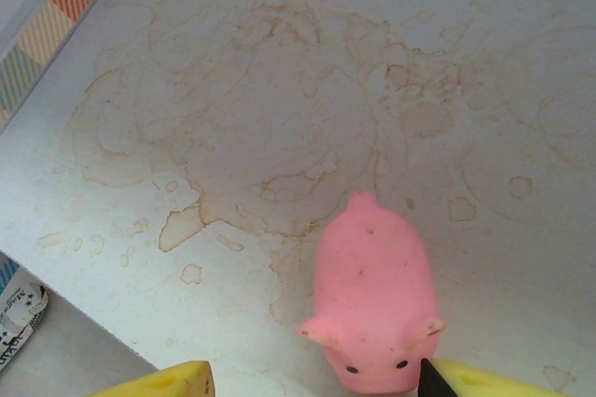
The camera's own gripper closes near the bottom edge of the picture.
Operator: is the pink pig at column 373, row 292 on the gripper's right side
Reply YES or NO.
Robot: YES
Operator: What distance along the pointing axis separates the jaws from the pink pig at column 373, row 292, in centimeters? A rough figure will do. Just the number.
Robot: 1
